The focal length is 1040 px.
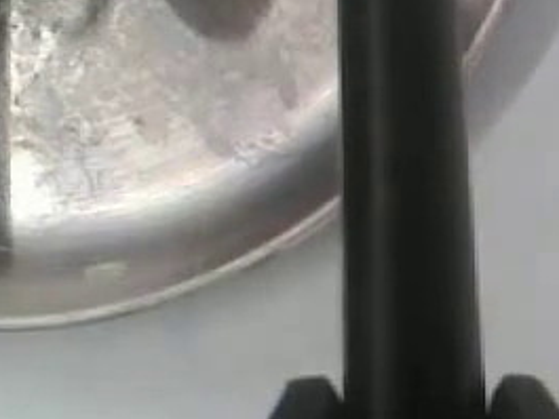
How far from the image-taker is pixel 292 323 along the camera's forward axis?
10.00 inches

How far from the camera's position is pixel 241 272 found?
258 millimetres

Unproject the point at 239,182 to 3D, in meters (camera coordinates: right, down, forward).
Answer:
(-0.009, -0.006, 0.246)

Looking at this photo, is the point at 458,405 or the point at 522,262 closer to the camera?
the point at 458,405

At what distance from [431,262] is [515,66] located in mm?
148

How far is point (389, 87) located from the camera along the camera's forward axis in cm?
11.5

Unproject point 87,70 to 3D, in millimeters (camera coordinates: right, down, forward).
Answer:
(-45, -33, 257)

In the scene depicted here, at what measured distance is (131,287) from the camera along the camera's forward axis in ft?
0.79

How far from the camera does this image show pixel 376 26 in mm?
116

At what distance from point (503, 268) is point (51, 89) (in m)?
0.12

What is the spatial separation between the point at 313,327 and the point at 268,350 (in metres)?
0.01

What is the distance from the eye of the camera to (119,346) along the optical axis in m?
0.26

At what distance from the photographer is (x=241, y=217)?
0.24m

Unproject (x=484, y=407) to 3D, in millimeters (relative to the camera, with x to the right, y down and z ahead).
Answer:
(22, 21, 110)

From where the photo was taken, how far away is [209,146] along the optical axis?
24.9 cm

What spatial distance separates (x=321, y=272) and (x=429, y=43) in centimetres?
14.2

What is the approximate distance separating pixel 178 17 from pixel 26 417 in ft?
0.35

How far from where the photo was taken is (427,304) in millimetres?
109

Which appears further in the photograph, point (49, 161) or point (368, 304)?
point (49, 161)

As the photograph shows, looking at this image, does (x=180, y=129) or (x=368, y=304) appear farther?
(x=180, y=129)
